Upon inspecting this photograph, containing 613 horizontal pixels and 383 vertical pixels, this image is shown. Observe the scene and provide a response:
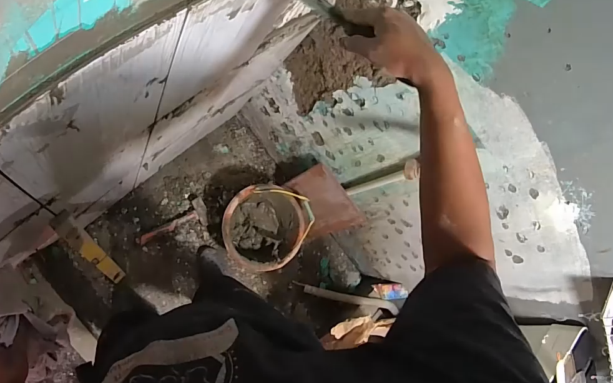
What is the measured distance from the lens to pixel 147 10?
313 millimetres

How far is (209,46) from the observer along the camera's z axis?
0.505m

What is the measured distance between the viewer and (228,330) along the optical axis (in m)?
0.333

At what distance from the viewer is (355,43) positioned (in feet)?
1.341

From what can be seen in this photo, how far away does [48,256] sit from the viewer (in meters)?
1.044

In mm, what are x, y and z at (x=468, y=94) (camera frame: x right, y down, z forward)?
(354, -201, 759)

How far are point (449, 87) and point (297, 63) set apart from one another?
0.789 meters

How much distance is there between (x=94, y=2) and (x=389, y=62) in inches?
11.10

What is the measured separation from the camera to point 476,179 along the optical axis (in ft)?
1.264

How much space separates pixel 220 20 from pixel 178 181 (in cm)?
99.7

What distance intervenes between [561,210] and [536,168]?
4.85 inches

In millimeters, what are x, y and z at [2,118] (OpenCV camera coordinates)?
(-255, -63, 249)

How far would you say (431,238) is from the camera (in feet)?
1.363

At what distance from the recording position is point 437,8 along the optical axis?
2.202ft

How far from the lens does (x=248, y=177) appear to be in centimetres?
148.8

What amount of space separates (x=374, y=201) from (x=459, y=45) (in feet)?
2.172

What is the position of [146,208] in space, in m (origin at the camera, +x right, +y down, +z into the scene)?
(-0.566, 0.064, 1.287)

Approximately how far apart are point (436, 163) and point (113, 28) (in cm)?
34.4
